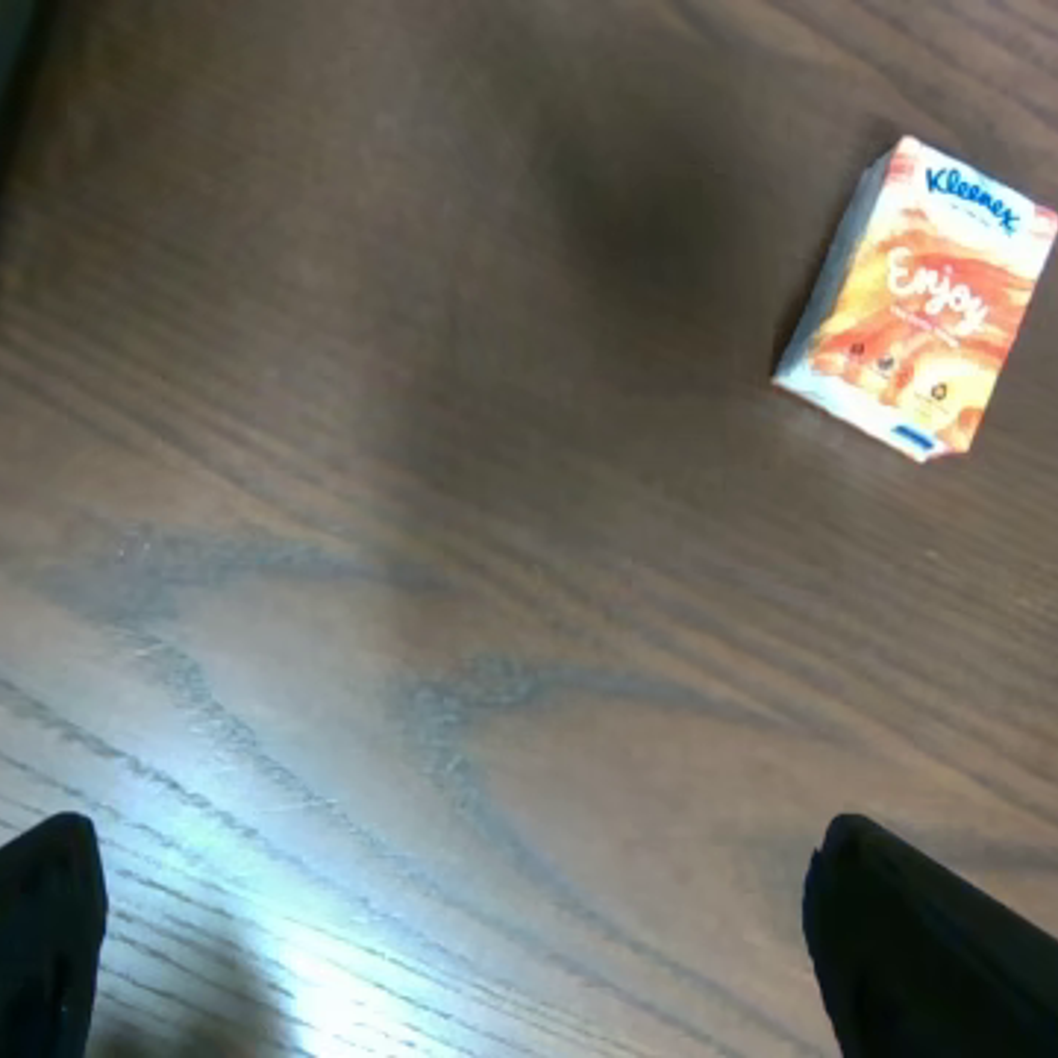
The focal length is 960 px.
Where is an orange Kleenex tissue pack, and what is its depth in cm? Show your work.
Pixel: (903, 339)
Edges: (864, 430), (978, 171)
Size in pixels = √((978 - 864)² + (430 - 171)²) = 283 px
Physical size ≈ 7.5 cm
Distance = focal length × physical size / size in pixels = 960 × 7.5 / 283 = 25.4 cm
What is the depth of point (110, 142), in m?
0.270
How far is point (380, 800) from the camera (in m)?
0.260
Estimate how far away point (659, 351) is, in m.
0.276
